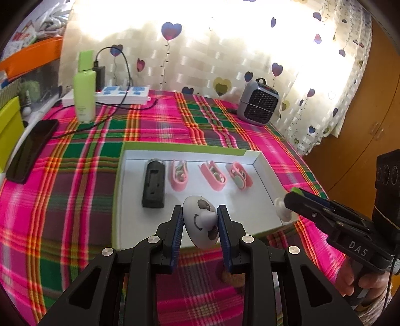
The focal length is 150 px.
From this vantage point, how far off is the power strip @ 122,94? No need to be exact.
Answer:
roughly 32 centimeters
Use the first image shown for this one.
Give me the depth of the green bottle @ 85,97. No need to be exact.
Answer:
roughly 21 centimeters
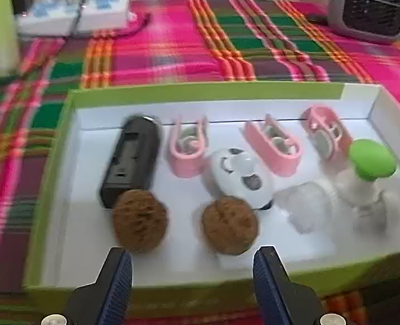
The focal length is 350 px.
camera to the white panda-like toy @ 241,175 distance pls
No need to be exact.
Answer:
roughly 19 centimeters
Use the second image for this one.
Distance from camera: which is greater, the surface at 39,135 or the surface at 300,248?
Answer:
the surface at 39,135
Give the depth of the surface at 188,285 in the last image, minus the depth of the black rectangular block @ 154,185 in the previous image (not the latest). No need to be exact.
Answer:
-5 centimeters
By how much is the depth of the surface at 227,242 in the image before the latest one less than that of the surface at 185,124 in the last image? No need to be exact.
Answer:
17 centimeters
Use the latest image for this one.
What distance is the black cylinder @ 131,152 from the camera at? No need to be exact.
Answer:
roughly 20 centimeters
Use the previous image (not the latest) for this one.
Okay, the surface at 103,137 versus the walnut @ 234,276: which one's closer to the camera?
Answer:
the walnut @ 234,276
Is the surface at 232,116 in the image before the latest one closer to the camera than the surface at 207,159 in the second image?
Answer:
no
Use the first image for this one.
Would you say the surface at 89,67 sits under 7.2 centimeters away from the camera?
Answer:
no
